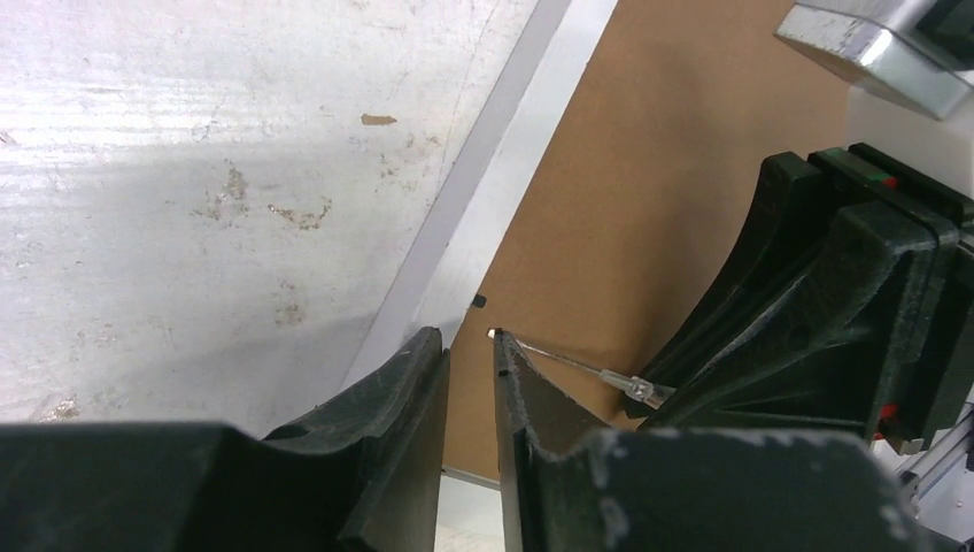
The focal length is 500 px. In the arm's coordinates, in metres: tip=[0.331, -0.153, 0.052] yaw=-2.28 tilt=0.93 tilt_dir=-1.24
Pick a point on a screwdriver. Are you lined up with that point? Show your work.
Screwdriver: at (643, 391)
Going straight down, the gripper lands at: (406, 315)
Offset right in the image ≈ 0.092 m
Offset up in the image ≈ -0.036 m
Image right, in the arm's axes = (cos(yaw), sin(yaw)) = (cos(-2.28), sin(-2.28)) = (-0.651, -0.759)
Image up, in the arm's axes = (-sin(yaw), cos(yaw)) = (0.759, -0.651)
Move = offset right * image right + offset up * image up = 0.092 * (-0.651, -0.759) + (-0.036) * (0.759, -0.651) = (-0.087, -0.046) m
Goal = tip + move = (0.331, -0.153) + (-0.087, -0.046) = (0.244, -0.199) m
Length of the move = sqrt((-0.087)^2 + (-0.046)^2) = 0.098 m
Lined up (within 0.02 m)? 0.098 >= 0.02, so no
